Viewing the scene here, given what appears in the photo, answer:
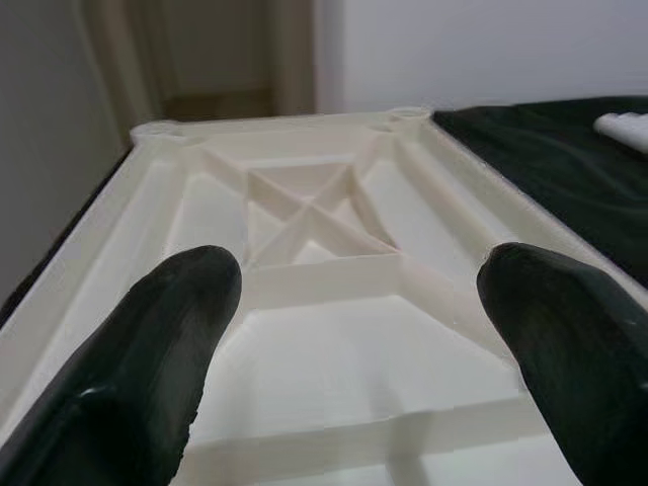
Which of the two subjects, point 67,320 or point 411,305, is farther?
point 411,305

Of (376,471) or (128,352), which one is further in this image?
(376,471)

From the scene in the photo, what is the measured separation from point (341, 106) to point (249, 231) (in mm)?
323

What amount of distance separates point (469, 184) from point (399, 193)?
0.066 meters

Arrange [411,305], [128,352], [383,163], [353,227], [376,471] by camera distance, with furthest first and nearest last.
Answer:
[383,163] > [353,227] > [411,305] > [376,471] > [128,352]

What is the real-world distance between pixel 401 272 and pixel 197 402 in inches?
7.99

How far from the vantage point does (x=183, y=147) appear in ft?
1.397

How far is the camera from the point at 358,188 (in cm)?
37.0

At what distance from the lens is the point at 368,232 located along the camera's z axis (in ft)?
1.071

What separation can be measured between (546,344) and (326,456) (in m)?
0.128

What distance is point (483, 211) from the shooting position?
0.342 metres

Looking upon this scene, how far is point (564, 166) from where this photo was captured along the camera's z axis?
1.388 ft

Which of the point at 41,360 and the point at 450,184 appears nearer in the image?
the point at 41,360

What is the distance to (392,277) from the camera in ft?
0.872

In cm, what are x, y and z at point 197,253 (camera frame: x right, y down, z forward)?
(-2.9, 0.4, 8.9)

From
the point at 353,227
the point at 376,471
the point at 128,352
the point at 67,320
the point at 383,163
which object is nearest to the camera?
the point at 128,352

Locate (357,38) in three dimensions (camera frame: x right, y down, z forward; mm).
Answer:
(35, -256, 524)

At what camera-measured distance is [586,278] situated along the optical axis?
0.071 m

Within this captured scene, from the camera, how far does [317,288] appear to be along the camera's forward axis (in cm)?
25.4

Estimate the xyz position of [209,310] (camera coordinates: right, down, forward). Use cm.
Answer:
(-2.4, 1.5, 8.1)

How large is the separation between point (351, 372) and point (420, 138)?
1.084ft

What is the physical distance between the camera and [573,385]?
6.9cm
